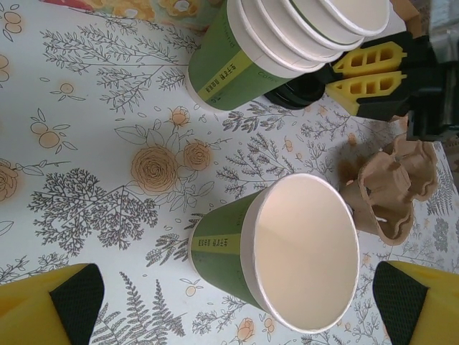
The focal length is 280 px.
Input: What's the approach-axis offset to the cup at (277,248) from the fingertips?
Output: ~4.6 in
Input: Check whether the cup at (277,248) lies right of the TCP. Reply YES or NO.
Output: YES
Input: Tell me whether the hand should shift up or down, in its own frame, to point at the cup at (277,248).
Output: down
